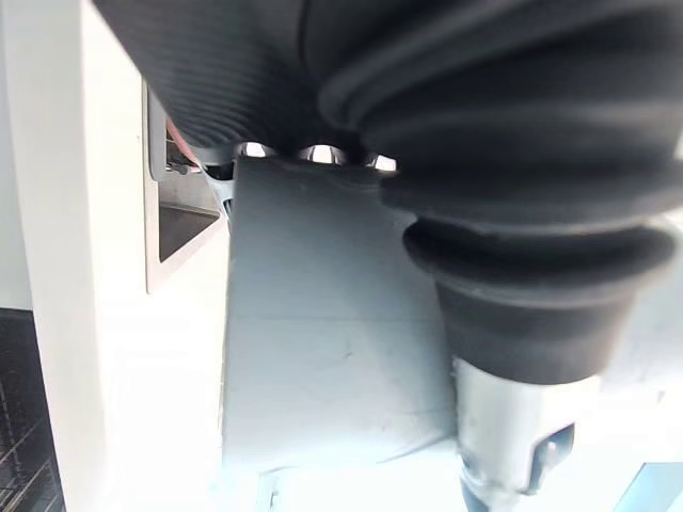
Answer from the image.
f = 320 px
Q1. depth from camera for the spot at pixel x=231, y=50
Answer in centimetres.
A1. The camera sees the spot at pixel x=231, y=50 at a depth of 6.2 centimetres.

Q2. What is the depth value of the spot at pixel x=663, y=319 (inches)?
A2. Along the camera's viewing axis, the spot at pixel x=663, y=319 is 3.4 inches out.

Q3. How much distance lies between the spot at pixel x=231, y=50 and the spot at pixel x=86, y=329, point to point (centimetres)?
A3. The actual distance between the spot at pixel x=231, y=50 and the spot at pixel x=86, y=329 is close to 30.1 centimetres.

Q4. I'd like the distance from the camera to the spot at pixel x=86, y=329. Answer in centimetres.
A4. The camera sees the spot at pixel x=86, y=329 at a depth of 26.9 centimetres.

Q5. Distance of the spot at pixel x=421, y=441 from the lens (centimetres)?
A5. The camera sees the spot at pixel x=421, y=441 at a depth of 7.5 centimetres.

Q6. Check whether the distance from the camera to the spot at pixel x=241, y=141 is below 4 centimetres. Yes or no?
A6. No

